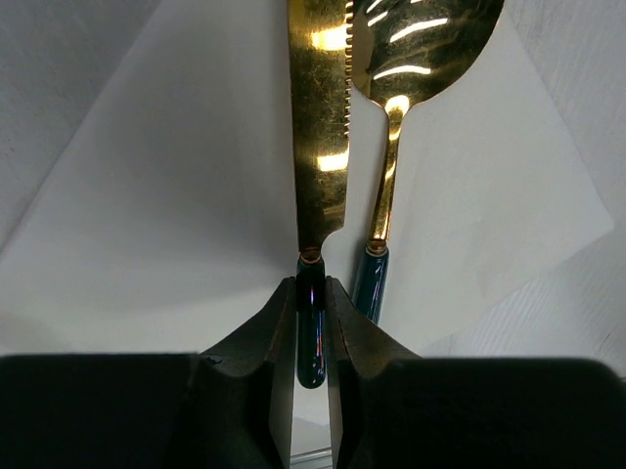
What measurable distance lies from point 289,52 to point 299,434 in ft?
0.943

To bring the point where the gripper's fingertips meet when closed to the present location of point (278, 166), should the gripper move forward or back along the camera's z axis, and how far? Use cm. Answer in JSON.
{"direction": "back", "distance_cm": 2.6}

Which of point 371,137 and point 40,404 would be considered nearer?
point 40,404

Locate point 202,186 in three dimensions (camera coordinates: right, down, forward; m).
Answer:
(-0.036, -0.018, 0.123)

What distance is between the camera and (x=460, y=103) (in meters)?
0.119

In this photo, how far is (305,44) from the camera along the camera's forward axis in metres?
0.093

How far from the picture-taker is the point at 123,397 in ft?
0.102

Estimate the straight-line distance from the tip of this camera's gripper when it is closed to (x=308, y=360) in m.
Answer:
0.031

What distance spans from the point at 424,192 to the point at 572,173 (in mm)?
62

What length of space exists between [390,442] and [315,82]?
0.086 metres

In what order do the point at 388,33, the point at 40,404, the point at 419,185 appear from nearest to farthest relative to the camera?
the point at 40,404
the point at 388,33
the point at 419,185

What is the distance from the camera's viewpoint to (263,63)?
0.327 feet

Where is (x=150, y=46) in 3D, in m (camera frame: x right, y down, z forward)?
(-0.040, -0.047, 0.092)

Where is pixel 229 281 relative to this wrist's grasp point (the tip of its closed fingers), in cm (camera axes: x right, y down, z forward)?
(-3.4, 0.0, 0.8)

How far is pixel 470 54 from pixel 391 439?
0.100 metres

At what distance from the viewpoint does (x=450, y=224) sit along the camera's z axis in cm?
15.7

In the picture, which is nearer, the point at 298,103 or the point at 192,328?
the point at 298,103

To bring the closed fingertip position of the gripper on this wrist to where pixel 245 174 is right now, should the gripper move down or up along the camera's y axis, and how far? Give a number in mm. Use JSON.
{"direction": "up", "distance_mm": 38}

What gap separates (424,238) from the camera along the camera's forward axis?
161 millimetres

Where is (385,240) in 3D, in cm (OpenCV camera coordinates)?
(2.8, 0.0, 15.2)

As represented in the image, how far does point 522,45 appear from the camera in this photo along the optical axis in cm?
10.9

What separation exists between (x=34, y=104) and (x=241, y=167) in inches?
2.17

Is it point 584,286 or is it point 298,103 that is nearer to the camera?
point 298,103

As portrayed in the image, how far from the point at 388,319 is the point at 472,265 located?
0.050m

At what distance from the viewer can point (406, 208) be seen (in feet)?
0.480

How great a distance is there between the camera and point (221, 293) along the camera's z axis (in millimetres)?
162

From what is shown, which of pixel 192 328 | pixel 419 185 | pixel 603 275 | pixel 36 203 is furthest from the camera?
pixel 603 275
